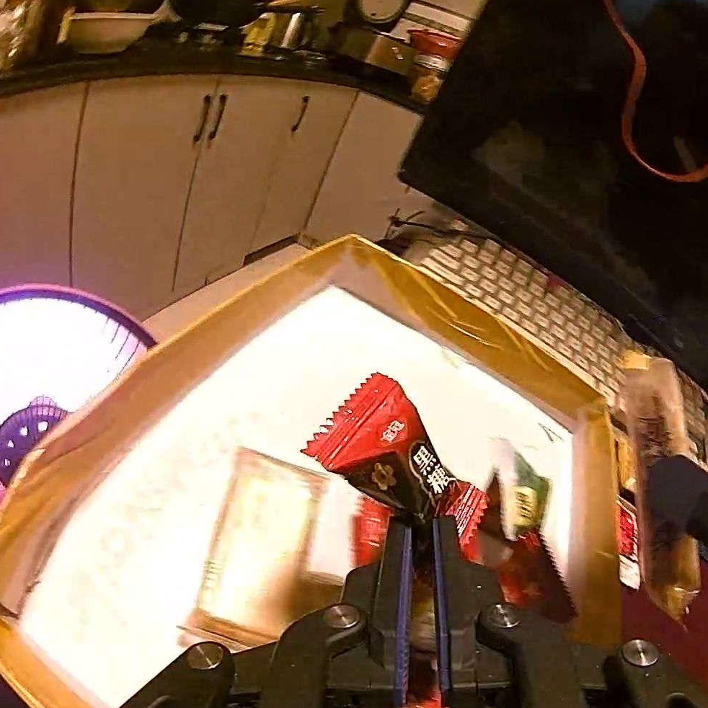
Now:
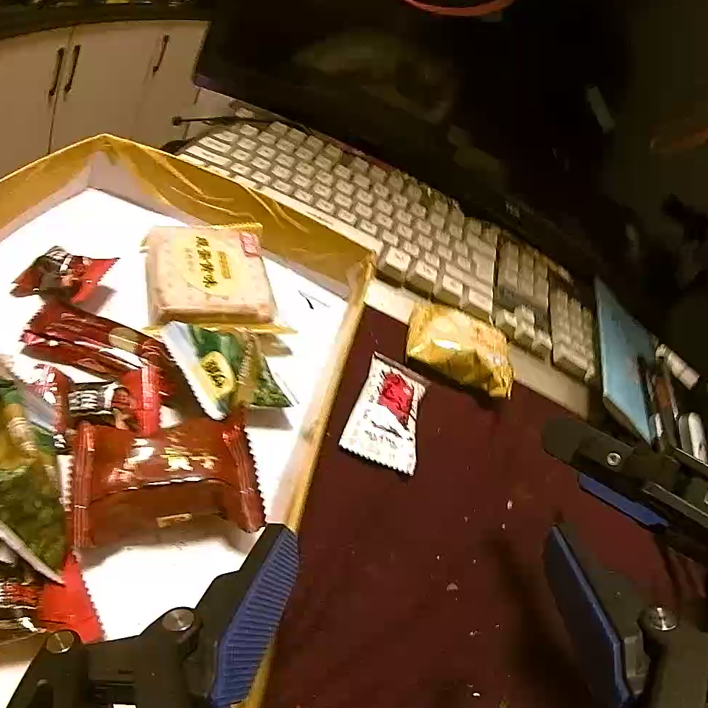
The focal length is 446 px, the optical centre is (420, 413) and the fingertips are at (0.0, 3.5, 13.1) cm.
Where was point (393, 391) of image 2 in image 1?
[623, 522]
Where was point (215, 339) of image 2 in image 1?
[532, 483]
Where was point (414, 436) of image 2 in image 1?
[638, 558]
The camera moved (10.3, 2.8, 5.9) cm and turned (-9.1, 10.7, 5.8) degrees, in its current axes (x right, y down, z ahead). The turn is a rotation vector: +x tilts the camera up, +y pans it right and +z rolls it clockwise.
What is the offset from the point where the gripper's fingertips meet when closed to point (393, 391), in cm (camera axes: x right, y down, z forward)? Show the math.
Same point in image 1: (623, 522)
Lens distortion: too large to triangulate
Estimated depth ≈ 24.7 cm
Right of the camera = (x − centre x) × depth ÷ focal length = (393 − 420) × 24.7 ÷ 446 = -1.5 cm
Down from the camera = (y − centre y) × depth ÷ focal length = (391 − 413) × 24.7 ÷ 446 = -1.2 cm
From the fingertips = (right, down, depth) − fingertips = (-1.5, -1.2, 24.7) − (0.0, 3.5, 13.1) = (-1.5, -4.7, 11.6) cm
Would closing now pinch that exact spot? no
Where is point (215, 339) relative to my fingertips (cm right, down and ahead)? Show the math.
Same point in image 1: (532, 483)
Lens distortion: too large to triangulate
Estimated depth ≈ 17.1 cm
Right of the camera ≈ -8.6 cm
Down from the camera ≈ -3.1 cm
From the fingertips = (right, down, depth) − fingertips = (-8.6, -3.1, 17.1) − (0.0, 3.5, 13.1) = (-8.6, -6.6, 4.0) cm
Would closing now pinch that exact spot? no
